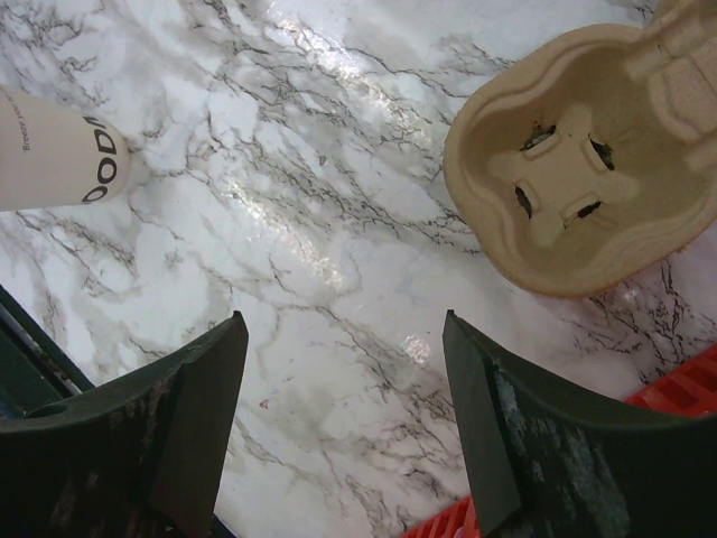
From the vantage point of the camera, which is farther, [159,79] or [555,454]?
[159,79]

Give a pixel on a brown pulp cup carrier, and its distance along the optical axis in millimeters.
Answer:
(583, 181), 225 millimeters

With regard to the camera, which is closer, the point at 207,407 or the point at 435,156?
the point at 207,407

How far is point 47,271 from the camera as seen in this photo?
1.222 ft

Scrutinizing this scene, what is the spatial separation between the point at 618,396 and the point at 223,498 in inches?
11.86

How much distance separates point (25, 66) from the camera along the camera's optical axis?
1.152 ft

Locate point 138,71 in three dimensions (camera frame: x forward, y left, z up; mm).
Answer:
(324, 166, 149)

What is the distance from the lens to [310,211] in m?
0.301

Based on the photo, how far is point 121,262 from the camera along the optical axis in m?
0.350

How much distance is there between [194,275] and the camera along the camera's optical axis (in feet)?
1.091

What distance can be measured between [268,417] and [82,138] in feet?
0.765

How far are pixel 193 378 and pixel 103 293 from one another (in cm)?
31.0

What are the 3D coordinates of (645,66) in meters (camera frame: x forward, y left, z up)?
(0.186, -0.122, 0.088)

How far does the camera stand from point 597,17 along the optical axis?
241 mm

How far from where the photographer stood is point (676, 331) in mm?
250

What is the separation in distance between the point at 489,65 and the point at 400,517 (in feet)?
1.004

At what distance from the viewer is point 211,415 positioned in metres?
0.114
